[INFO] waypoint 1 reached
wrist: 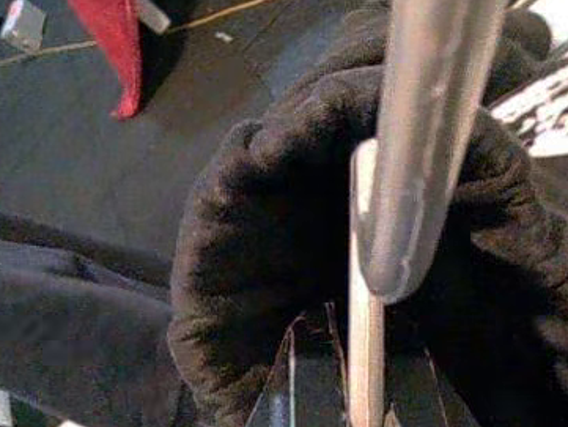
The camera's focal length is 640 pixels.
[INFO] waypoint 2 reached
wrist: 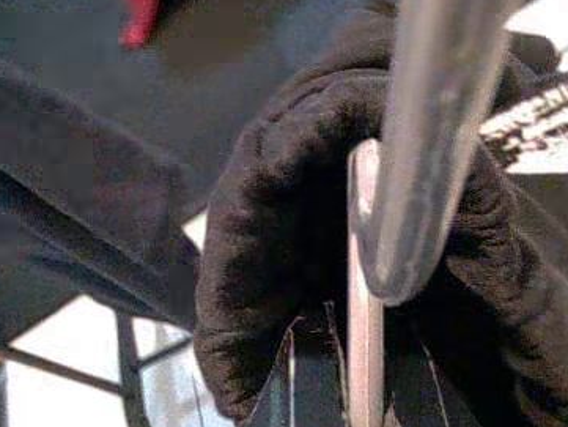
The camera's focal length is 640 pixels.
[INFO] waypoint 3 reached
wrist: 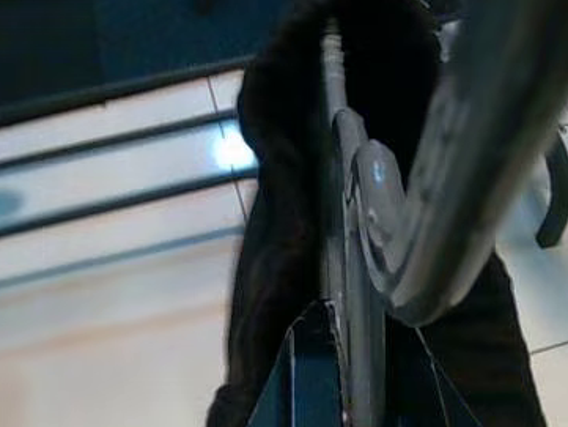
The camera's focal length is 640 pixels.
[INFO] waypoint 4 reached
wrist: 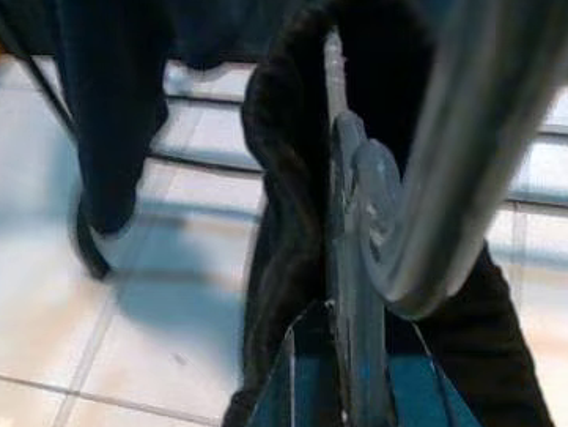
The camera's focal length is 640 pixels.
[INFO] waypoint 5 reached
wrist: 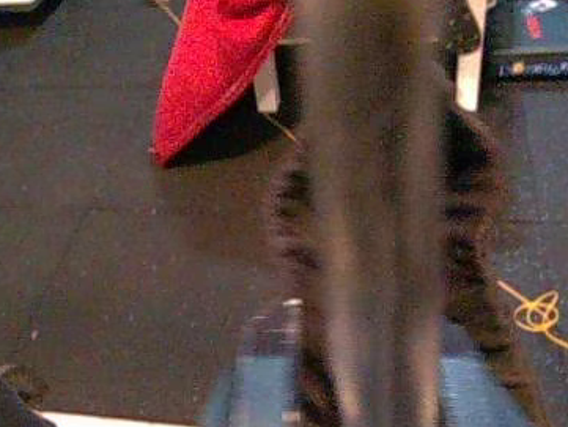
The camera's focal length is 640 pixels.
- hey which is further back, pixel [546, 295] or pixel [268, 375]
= pixel [546, 295]
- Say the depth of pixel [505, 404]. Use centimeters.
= 7
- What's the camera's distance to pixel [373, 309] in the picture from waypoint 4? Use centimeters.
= 8
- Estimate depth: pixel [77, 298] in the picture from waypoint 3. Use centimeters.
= 91
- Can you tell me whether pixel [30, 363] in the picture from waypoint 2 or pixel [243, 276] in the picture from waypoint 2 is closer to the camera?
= pixel [243, 276] in the picture from waypoint 2
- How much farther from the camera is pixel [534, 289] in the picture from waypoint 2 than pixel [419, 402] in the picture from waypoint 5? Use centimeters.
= 3
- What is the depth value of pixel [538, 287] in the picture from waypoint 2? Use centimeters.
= 9
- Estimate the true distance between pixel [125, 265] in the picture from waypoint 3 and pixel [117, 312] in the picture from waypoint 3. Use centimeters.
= 7
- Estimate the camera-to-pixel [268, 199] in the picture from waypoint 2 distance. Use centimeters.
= 9
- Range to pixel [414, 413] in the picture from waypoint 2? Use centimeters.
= 7
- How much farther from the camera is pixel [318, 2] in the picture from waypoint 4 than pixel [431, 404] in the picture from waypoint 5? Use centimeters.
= 8
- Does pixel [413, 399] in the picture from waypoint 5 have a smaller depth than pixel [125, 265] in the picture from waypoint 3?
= Yep.
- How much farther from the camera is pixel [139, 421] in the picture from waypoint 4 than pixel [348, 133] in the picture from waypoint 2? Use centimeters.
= 74
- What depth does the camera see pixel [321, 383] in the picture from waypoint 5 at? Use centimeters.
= 7
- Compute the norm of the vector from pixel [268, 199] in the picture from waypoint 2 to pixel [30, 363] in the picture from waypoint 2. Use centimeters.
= 78
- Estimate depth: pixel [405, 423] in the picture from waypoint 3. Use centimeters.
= 7
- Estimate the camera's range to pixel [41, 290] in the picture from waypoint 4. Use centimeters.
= 96
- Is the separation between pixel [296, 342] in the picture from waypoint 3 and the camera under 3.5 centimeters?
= Nope.
